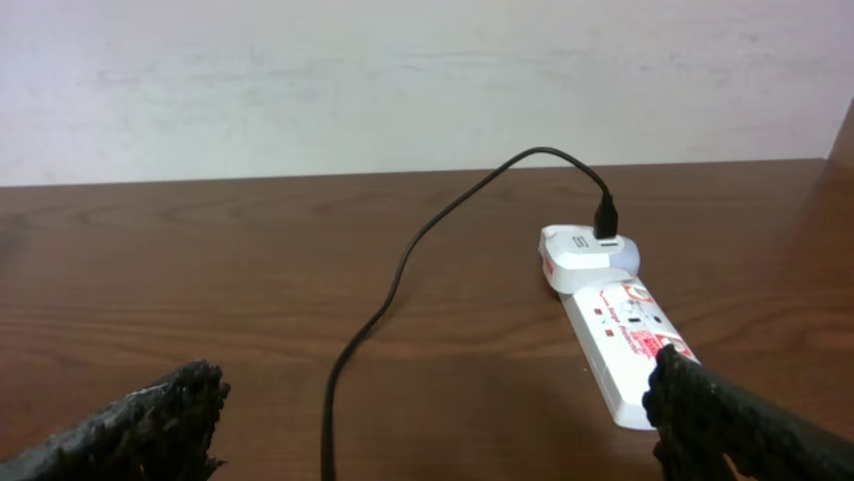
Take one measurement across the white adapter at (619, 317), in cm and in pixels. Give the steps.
Actual size ≈ 6.7 cm
Edge pixels: (578, 337), (655, 301)
Apparent size = √((655 − 578)² + (337 − 301)²) = 85 px
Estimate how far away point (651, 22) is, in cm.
51.6
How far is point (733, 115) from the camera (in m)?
0.575
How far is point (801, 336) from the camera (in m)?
0.323
